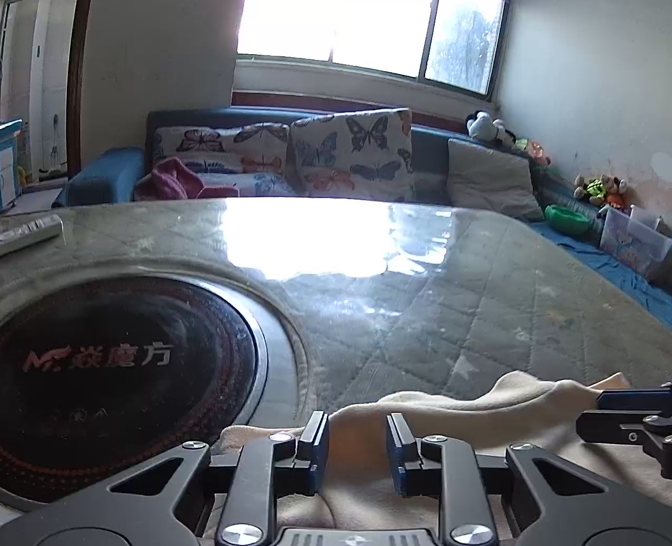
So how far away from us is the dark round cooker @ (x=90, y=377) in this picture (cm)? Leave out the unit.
20.6
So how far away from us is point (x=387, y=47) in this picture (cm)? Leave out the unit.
247.4
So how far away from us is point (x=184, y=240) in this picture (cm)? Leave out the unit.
39.4
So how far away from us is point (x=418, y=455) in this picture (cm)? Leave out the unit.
10.5
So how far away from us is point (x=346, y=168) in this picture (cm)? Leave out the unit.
181.3
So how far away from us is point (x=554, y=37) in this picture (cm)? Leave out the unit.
209.8
